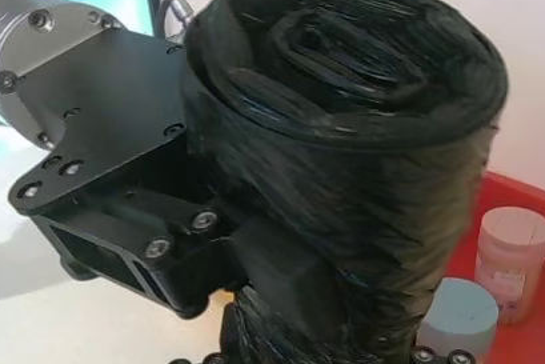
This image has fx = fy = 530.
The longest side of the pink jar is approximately 3.4in.
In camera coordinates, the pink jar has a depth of 14.5in.
